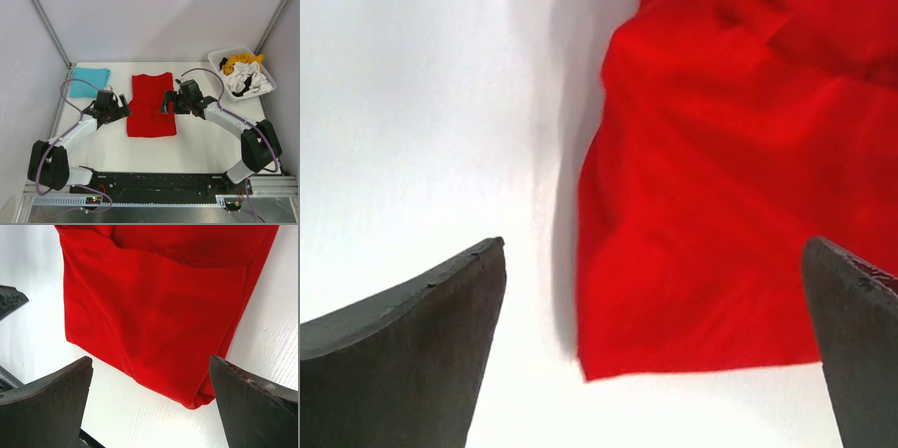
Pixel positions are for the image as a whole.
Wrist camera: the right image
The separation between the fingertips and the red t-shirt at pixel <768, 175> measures 4.9 in.
